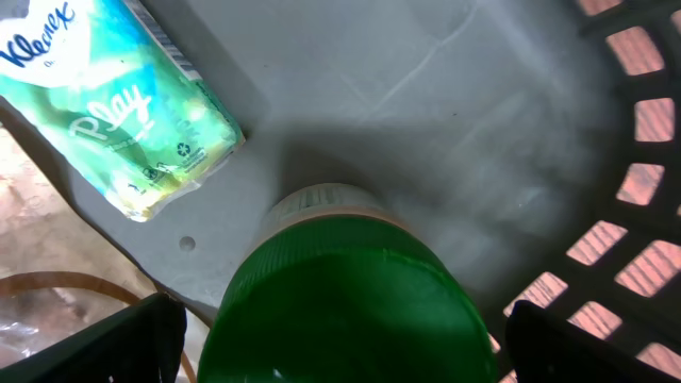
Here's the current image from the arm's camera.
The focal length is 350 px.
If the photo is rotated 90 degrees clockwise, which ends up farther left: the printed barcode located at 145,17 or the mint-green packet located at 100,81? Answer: the mint-green packet
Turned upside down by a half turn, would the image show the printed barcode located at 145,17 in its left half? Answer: no
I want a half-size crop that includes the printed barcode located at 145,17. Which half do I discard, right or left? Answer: right
